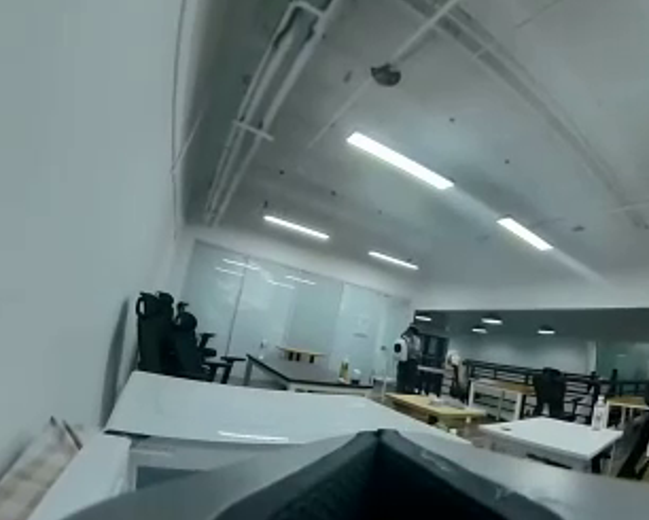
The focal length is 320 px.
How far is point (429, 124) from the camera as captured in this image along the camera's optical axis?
3339 mm

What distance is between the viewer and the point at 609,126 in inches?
87.05

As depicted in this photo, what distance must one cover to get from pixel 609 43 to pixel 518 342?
4.975 metres

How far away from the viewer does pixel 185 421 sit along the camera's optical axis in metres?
0.307

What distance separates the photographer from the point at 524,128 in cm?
286.4

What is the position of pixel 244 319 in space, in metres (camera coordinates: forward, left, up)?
(5.024, 1.273, -0.931)

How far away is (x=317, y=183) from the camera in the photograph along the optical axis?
555.4 cm

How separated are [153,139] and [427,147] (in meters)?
3.172

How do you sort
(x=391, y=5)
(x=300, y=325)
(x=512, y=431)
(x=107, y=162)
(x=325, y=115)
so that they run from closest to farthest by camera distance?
(x=107, y=162) → (x=512, y=431) → (x=391, y=5) → (x=325, y=115) → (x=300, y=325)

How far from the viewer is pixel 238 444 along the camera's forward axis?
28.0 centimetres

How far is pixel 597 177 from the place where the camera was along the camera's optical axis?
2837 mm

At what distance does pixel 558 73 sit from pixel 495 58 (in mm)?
588

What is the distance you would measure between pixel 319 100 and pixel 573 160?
3.016 meters

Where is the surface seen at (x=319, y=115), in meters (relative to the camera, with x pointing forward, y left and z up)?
(3.756, 0.090, 1.753)

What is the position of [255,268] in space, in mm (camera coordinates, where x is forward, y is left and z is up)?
(5238, 1128, -132)

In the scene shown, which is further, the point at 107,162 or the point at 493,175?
the point at 493,175

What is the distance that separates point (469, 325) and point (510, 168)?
3.064 meters

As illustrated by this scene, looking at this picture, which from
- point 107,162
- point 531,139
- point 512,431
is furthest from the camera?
point 531,139

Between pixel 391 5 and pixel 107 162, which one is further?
pixel 391 5

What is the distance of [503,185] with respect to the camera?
396.5 cm

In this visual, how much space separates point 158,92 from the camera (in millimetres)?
1255

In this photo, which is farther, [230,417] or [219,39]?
[219,39]

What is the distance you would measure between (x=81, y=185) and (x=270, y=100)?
2.015 metres
